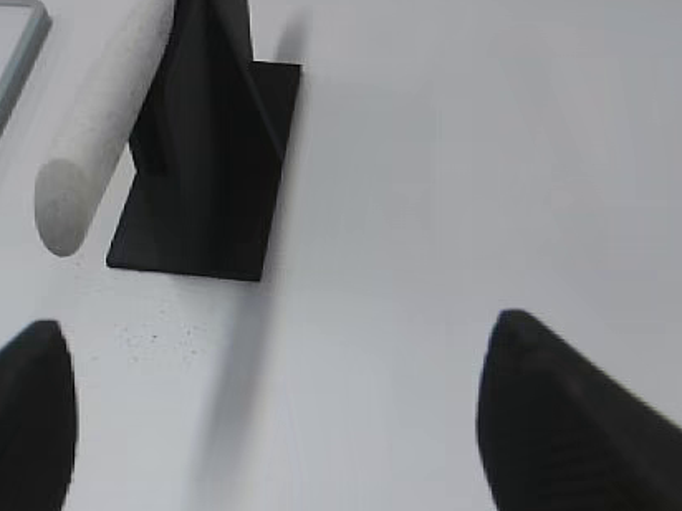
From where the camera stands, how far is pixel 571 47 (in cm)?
49.3

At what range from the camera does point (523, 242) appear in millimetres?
408

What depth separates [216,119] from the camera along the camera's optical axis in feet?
1.261

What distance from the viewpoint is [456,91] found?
0.471m

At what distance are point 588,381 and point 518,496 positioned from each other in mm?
22

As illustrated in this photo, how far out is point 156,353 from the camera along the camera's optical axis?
1.215 ft

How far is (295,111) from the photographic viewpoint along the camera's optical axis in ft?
1.513

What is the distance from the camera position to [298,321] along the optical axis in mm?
381

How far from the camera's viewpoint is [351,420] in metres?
0.353

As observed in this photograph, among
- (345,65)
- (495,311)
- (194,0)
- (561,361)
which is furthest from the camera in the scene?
(345,65)

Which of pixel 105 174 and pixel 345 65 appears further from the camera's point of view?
pixel 345 65

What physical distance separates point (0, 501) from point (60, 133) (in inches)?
7.07

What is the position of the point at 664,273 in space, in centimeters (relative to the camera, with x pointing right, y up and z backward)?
(15.2, -0.8, -39.8)

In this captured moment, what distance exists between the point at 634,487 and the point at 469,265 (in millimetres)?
323

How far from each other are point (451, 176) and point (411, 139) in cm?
3.3

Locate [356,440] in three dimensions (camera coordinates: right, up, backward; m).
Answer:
(0.006, -0.078, -0.348)

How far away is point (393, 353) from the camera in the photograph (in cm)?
37.2

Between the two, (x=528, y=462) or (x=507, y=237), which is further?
(x=507, y=237)

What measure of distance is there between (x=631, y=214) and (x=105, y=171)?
27.6cm

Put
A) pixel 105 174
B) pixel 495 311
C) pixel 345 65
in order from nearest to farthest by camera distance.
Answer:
pixel 105 174 < pixel 495 311 < pixel 345 65

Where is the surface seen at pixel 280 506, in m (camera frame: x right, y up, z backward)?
(-0.025, -0.101, -0.332)

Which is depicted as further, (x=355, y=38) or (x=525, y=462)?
(x=355, y=38)
